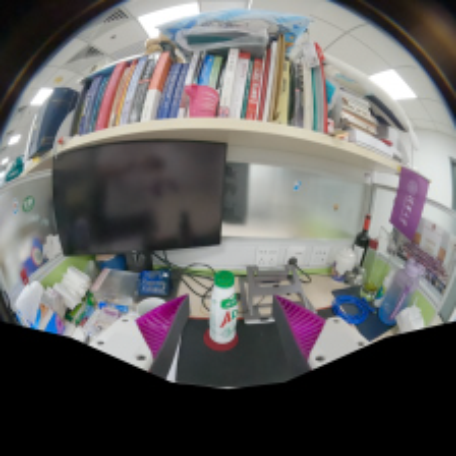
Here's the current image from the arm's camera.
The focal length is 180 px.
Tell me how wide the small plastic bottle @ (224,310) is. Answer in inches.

Approx. 2 in

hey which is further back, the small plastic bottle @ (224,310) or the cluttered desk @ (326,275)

The cluttered desk

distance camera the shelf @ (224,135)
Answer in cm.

Approx. 36 cm

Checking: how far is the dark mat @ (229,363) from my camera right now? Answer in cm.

Approx. 32 cm

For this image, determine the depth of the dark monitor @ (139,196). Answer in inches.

Approx. 17 in

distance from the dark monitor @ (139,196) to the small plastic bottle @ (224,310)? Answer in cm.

Approx. 36 cm

